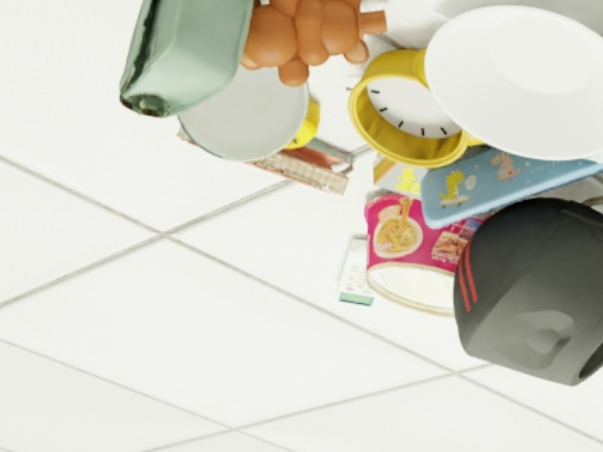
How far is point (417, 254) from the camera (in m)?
1.347
